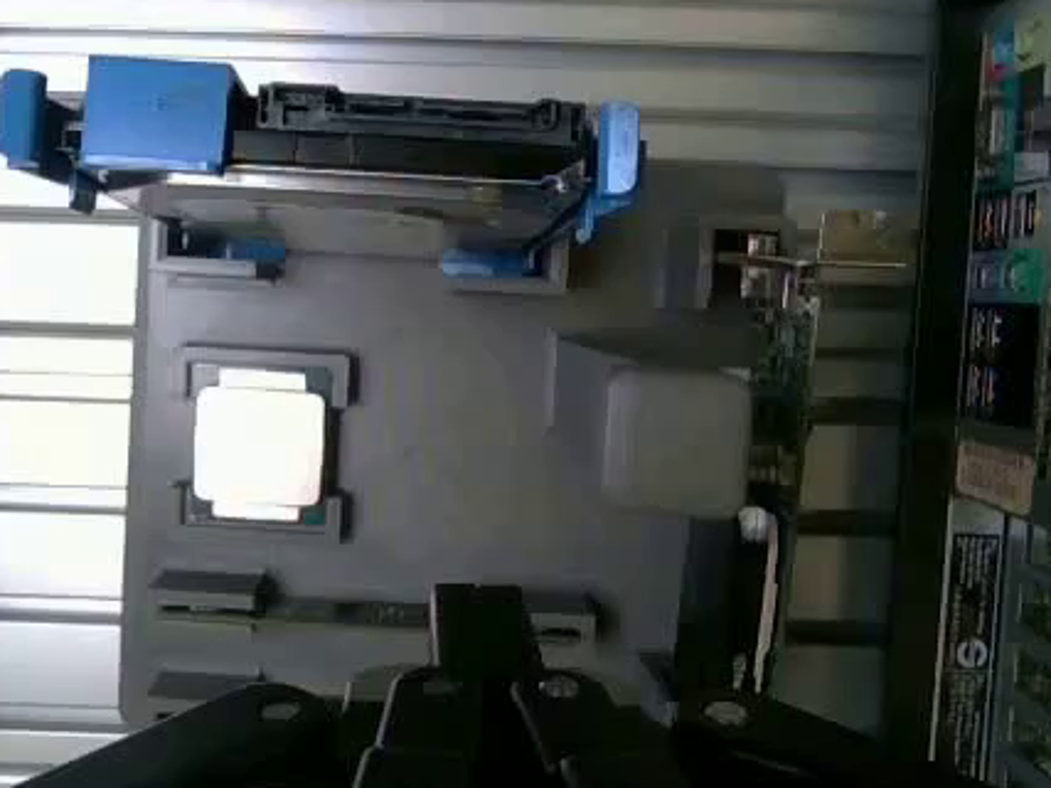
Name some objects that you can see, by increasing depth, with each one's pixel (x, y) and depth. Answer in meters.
- gray plastic block: [658, 439], 0.190 m
- gray plastic tray: [451, 469], 0.330 m

